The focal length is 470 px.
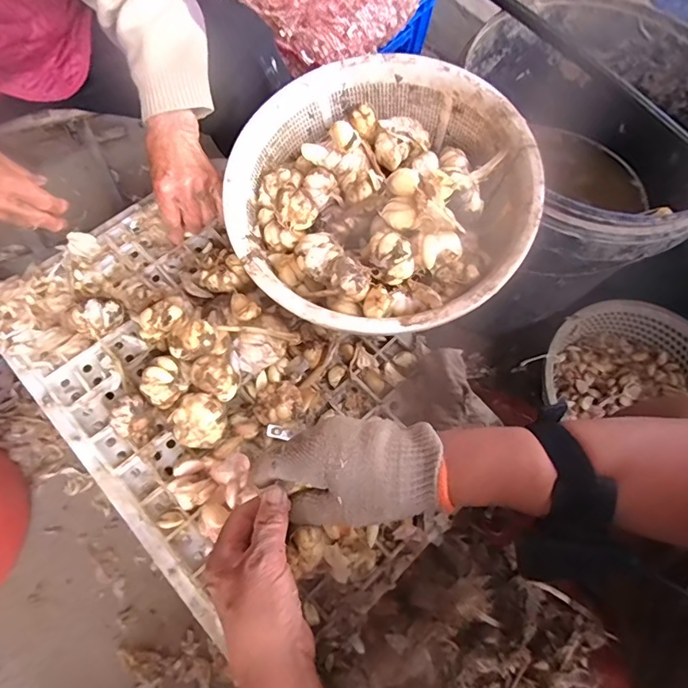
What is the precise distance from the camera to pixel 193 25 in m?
0.508

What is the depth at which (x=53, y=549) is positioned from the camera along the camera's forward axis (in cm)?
70.9

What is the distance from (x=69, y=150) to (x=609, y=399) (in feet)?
3.571

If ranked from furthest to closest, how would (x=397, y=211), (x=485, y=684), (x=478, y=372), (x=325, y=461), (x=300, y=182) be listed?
(x=478, y=372) → (x=485, y=684) → (x=300, y=182) → (x=397, y=211) → (x=325, y=461)

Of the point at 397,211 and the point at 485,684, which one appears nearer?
the point at 397,211

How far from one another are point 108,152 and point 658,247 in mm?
974

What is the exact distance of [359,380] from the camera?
0.521m

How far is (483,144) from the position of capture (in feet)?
1.695

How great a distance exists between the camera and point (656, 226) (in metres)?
0.513

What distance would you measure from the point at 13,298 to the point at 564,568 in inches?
22.46

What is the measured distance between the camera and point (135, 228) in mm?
572

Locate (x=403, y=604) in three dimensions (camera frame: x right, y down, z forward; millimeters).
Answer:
(71, 309, 560)

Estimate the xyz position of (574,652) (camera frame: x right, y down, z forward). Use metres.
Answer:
(0.314, 0.421, 0.642)

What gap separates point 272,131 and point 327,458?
1.242ft

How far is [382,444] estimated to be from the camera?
32.3 centimetres

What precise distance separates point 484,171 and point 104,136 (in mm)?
802

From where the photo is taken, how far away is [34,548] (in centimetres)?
70.5

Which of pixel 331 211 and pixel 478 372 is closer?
pixel 331 211

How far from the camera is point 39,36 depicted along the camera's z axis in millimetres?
486

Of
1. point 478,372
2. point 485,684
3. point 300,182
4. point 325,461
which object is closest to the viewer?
point 325,461

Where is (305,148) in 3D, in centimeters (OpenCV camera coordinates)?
(-4.1, -20.6, 49.7)

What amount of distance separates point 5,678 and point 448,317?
775 millimetres

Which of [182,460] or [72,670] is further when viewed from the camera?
[72,670]
